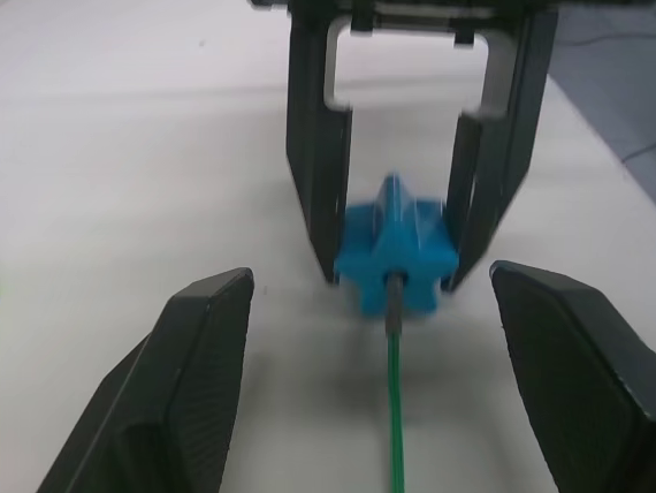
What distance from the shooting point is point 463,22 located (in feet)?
0.346

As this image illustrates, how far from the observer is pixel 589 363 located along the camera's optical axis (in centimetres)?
6.2

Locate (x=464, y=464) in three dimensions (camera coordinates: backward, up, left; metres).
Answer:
(-0.102, -0.049, -0.031)

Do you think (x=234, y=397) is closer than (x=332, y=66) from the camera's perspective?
Yes

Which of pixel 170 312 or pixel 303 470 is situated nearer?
pixel 170 312

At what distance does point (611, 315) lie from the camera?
0.067 meters

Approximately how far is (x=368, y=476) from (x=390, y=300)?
1.66 inches

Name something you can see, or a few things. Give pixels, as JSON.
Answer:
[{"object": "lace", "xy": [393, 391]}]

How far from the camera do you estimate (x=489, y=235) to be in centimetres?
11.8

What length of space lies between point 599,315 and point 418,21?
77 millimetres

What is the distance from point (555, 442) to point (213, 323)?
0.187 ft

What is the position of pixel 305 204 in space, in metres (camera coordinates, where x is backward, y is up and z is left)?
(-0.120, 0.011, 0.006)

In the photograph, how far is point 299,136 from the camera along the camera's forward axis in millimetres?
117

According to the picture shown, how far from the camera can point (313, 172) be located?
0.116m

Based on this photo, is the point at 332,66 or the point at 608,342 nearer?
the point at 608,342

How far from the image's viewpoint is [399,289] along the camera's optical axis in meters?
0.120

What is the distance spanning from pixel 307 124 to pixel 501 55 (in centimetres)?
5.0

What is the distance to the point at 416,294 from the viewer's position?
12.5 centimetres
